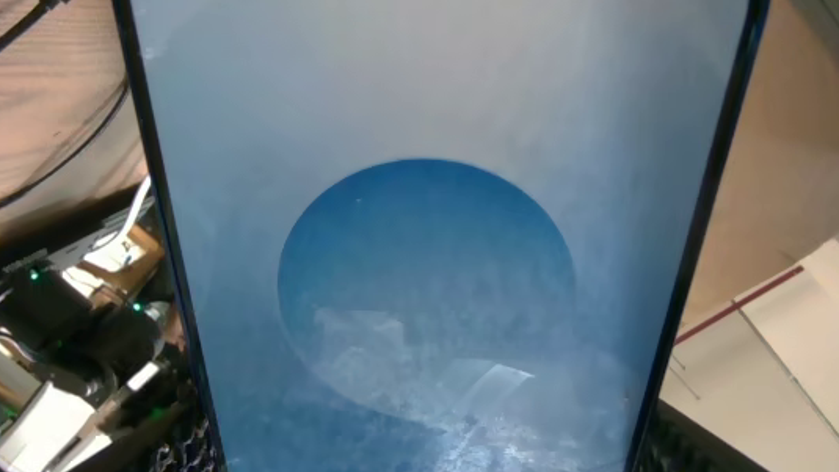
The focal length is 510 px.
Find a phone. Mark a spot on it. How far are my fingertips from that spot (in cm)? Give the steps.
Where the fingertips would meet: pixel (420, 422), depth ≈ 9.5 cm
Phone: pixel (438, 126), depth ≈ 6.7 cm
Forward = object depth - fingertip depth = 6.7 - 9.5 = -2.8 cm
Right of the fingertips ≈ 0.3 cm
Down from the fingertips ≈ -4.9 cm
Straight-line distance = sqrt(forward^2 + right^2 + down^2) = sqrt((-2.8)^2 + 0.3^2 + (-4.9)^2) = 5.7 cm
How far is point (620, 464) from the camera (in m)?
0.09
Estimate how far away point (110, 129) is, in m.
0.44
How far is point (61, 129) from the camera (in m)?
0.38
